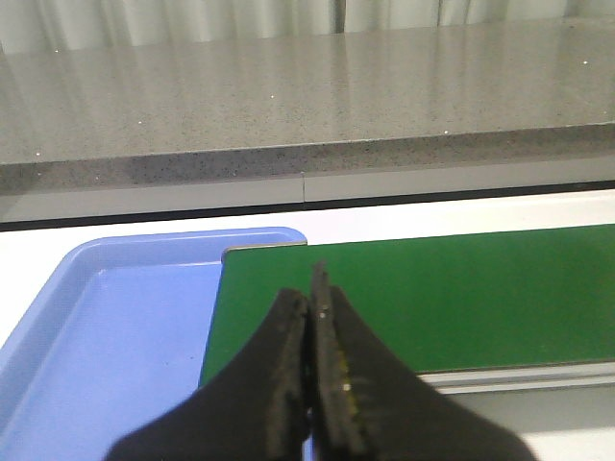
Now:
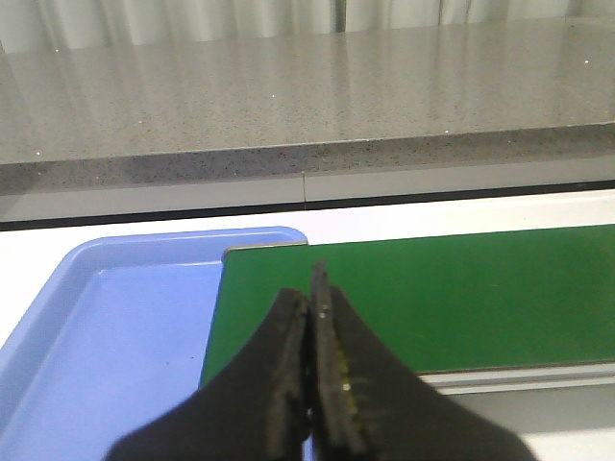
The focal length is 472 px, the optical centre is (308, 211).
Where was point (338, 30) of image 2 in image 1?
[337, 31]
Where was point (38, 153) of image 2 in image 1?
[38, 153]
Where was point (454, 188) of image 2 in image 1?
[453, 189]
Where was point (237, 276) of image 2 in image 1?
[237, 276]
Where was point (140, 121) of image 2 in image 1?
[140, 121]
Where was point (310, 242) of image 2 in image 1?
[310, 242]
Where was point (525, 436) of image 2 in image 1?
[525, 436]
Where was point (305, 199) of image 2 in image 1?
[305, 199]
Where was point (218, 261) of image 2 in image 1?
[218, 261]
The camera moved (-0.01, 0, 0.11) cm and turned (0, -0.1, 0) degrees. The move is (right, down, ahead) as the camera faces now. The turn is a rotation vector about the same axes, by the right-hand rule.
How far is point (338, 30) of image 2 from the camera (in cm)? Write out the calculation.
Same point in image 1: (337, 31)
Lens distortion: small
Without the rotation = (337, 31) rotated by (0, 0.1, 0) degrees = (338, 31)
Disparity in y = 31 - 30 = 1 px, too small to triangulate
Depth by eye ~ 102.7 cm
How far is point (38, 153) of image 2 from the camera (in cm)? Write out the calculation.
Same point in image 1: (38, 153)
Lens distortion: small
Without the rotation = (38, 153) rotated by (0, 0.1, 0) degrees = (39, 153)
Disparity in x = 39 - 38 = 1 px, too small to triangulate
Depth by eye ~ 58.3 cm
